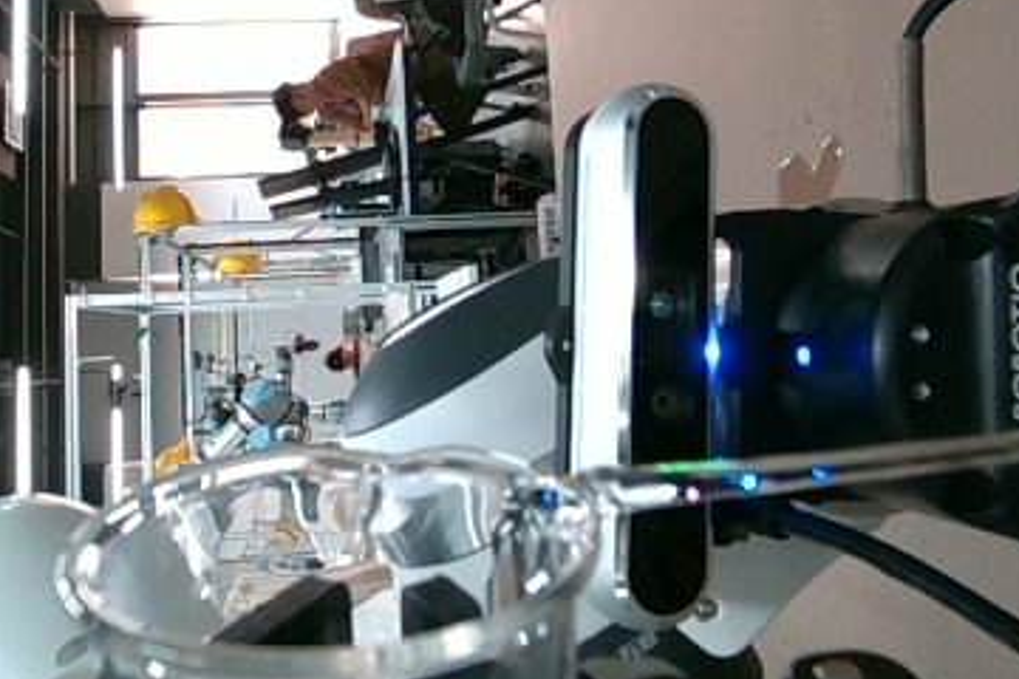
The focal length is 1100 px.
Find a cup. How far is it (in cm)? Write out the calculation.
Position in the image: (244, 674)
Opposite edges: (100, 659), (573, 659)
Apparent span = 573 − 100 = 473 px
Physical span ≈ 4.6 cm
Distance = focal length × physical span / apparent span = 1100 × 4.6 / 473 = 10.7 cm
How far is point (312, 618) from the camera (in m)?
0.129
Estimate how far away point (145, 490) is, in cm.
13.8
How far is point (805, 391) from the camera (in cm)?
21.7
